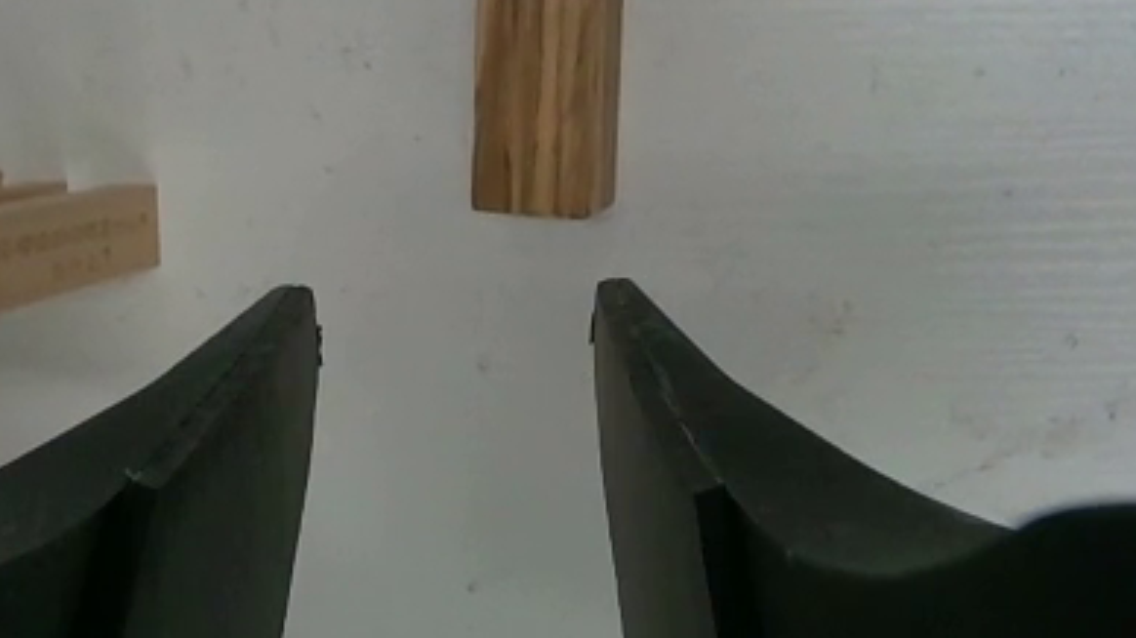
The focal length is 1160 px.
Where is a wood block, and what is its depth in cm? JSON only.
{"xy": [543, 16], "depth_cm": 27.2}
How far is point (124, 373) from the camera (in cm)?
35.3
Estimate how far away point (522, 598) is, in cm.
31.7
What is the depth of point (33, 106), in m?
0.36
